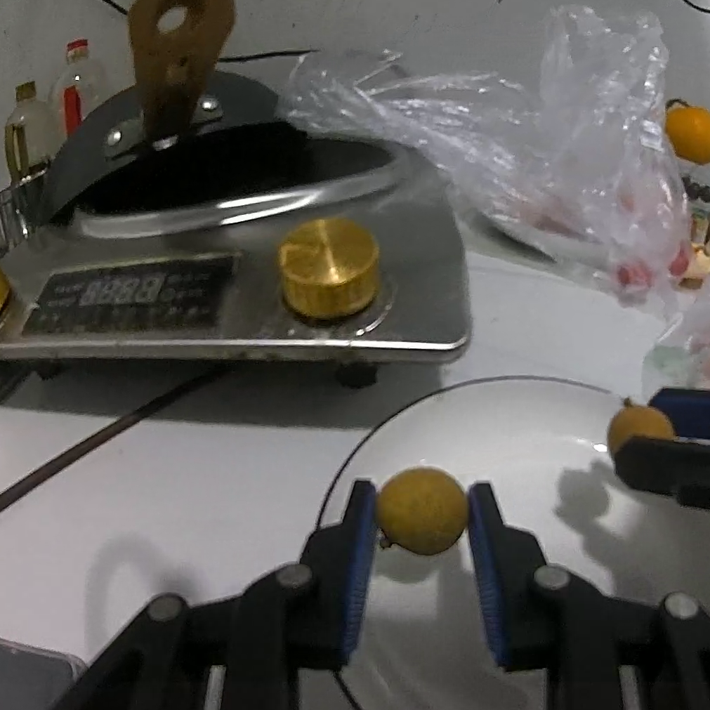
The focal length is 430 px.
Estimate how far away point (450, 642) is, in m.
0.127
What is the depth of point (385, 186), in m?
0.255
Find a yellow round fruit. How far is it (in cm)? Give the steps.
Pixel: (419, 506)
Edges: (376, 511), (468, 511)
Span in the image = 468 - 376 = 92 px
Real span: about 2.4 cm
Depth = focal length * real span / span in the image = 430 * 2.4 / 92 = 11.2 cm
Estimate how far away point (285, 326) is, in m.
0.160
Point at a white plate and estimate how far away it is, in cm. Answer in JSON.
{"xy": [423, 678], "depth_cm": 11.5}
